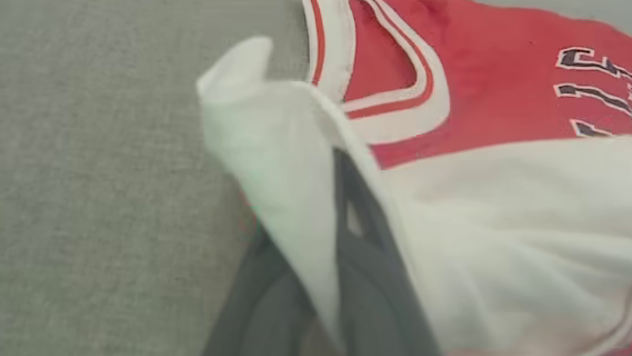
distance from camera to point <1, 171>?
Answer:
18.1 centimetres.
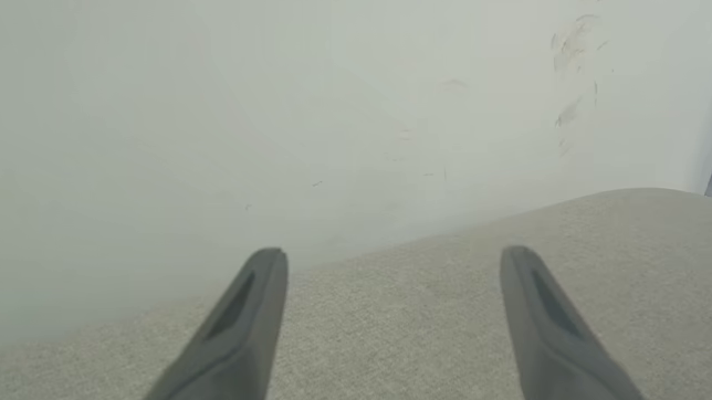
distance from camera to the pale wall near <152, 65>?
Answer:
42.3 centimetres.
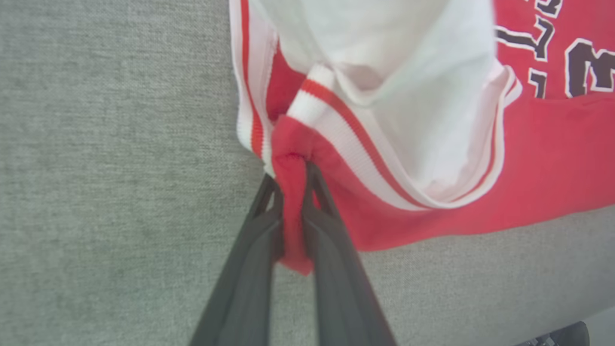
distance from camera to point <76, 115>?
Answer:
10.4 centimetres.
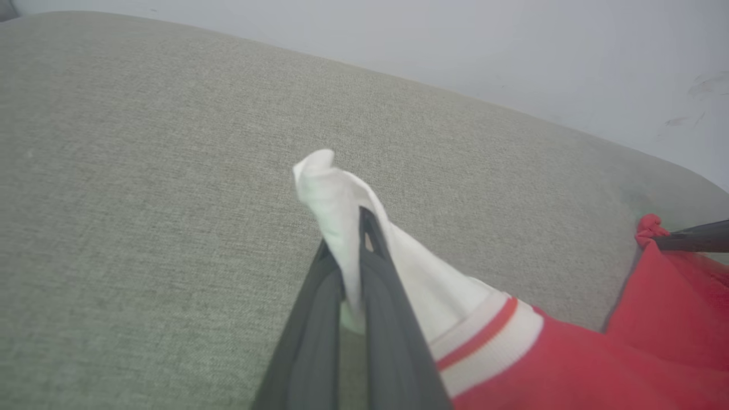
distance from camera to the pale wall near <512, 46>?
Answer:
51.1 centimetres.
